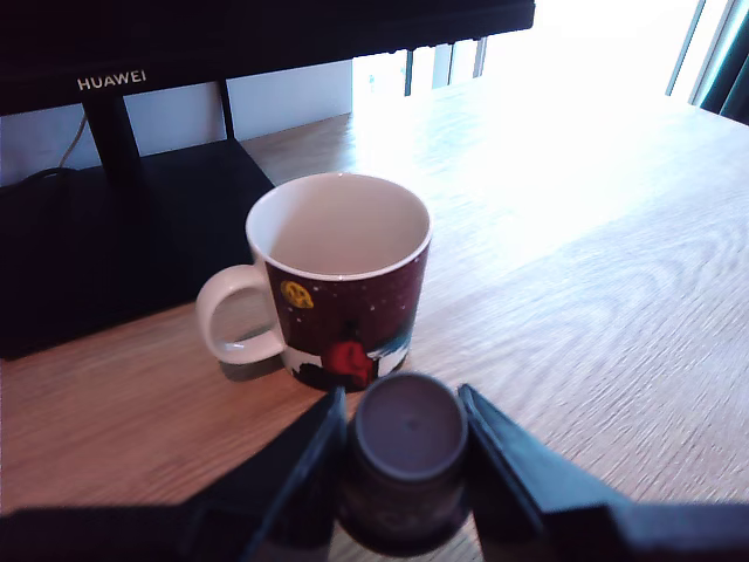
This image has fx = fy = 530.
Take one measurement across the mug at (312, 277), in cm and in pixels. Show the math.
Real size ≈ 10.0 cm
Endpoints: (292, 373), (334, 173)
Size in pixels = sqrt((334 - 292)^2 + (373 - 173)^2) = 204 px
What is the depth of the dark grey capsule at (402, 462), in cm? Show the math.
Real size ≈ 2.5 cm
Endpoints: (346, 460), (464, 466)
Size in pixels = sqrt((464 - 346)^2 + (466 - 460)^2) = 118 px
Depth = focal length * real size / size in pixels = 530 * 2.5 / 118 = 11.2 cm
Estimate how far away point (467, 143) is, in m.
0.472
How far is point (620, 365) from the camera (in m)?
0.275
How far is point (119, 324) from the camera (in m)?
0.290
